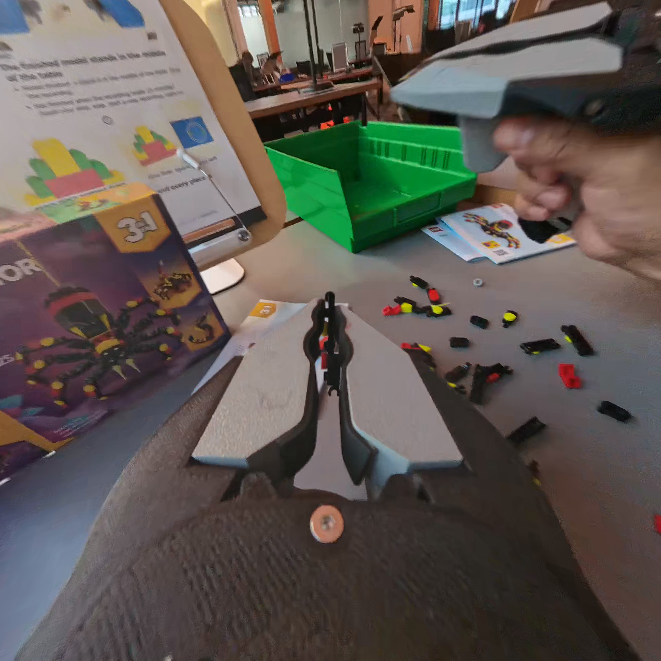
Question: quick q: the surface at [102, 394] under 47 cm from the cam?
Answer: Yes.

